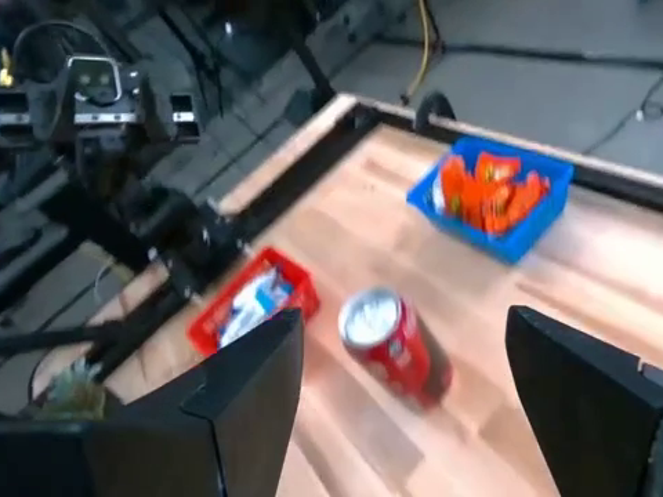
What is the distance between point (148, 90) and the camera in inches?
17.46

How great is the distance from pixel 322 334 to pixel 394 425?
0.153m

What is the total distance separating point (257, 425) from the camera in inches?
2.91

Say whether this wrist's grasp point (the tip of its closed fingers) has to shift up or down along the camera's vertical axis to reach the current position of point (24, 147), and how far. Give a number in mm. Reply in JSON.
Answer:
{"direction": "up", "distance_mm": 112}

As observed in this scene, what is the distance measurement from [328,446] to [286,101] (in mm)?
3103

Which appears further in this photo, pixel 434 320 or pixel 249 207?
pixel 249 207

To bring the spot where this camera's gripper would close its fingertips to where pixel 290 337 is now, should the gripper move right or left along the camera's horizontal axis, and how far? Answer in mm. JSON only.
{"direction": "left", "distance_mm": 28}

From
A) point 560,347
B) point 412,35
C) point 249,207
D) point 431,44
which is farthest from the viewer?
point 412,35

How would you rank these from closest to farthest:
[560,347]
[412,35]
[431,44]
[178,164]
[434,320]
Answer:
[560,347]
[434,320]
[431,44]
[412,35]
[178,164]

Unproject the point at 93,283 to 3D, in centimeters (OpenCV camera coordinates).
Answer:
(-150.0, 22.4, 296.7)

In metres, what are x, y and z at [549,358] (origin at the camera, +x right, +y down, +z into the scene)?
(0.041, 0.021, 0.082)

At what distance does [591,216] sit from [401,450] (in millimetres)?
305

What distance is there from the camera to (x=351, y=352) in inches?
14.09

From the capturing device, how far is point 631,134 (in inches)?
61.07

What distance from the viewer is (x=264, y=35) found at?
3.470m

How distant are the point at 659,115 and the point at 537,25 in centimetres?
105.4

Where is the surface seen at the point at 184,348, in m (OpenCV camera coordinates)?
(-0.208, 0.143, 0.658)

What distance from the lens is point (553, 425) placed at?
81 millimetres

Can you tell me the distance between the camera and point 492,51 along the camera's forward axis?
237.8 centimetres

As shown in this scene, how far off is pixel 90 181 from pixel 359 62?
2.929 metres

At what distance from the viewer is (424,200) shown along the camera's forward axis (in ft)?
1.730

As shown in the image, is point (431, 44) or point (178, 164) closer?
point (431, 44)

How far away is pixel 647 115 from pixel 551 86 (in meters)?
0.482

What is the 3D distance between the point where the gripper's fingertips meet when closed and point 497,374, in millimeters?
332

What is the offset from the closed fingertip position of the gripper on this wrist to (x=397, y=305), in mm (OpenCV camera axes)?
(32, 27, 243)

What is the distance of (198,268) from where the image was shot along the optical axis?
0.704 m

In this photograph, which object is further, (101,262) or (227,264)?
(101,262)
